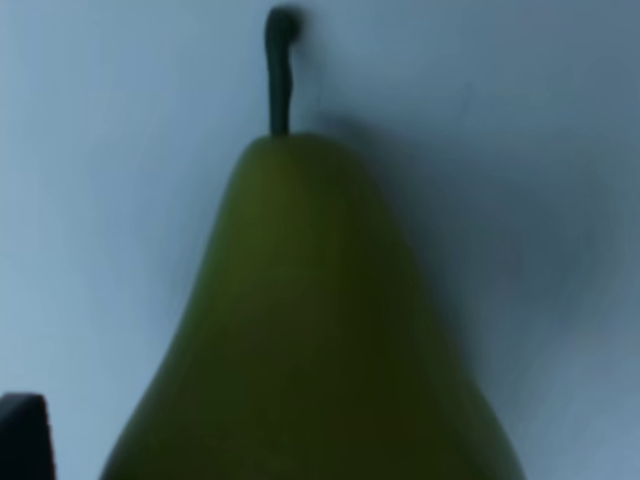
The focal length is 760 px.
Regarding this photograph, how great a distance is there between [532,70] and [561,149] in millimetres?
16

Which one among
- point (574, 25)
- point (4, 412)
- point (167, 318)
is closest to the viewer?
point (4, 412)

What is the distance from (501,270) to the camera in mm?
147

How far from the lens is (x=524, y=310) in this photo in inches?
5.88

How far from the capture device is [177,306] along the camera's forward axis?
15.5 centimetres

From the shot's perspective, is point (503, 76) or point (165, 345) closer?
point (503, 76)

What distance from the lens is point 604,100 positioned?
0.137m

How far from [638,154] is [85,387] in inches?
4.70

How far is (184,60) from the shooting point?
141mm

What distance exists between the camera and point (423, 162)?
143 mm

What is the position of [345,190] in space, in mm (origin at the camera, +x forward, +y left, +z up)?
(124, -4, 8)

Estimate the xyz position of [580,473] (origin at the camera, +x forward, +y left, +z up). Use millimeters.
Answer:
(159, -54, -48)

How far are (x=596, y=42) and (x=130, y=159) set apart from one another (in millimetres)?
88

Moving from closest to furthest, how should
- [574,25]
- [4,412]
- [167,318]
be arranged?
[4,412] → [574,25] → [167,318]

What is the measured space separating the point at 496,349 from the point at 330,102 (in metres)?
0.059

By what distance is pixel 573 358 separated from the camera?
15.1 cm

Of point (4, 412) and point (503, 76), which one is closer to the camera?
point (4, 412)

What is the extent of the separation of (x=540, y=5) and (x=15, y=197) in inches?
4.13

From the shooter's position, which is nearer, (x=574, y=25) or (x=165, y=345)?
(x=574, y=25)

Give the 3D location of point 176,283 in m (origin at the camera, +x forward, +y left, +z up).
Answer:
(0.154, 0.029, -0.009)

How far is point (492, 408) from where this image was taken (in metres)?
0.156

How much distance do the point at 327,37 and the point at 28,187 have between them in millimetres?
65

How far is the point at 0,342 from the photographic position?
16.1 cm
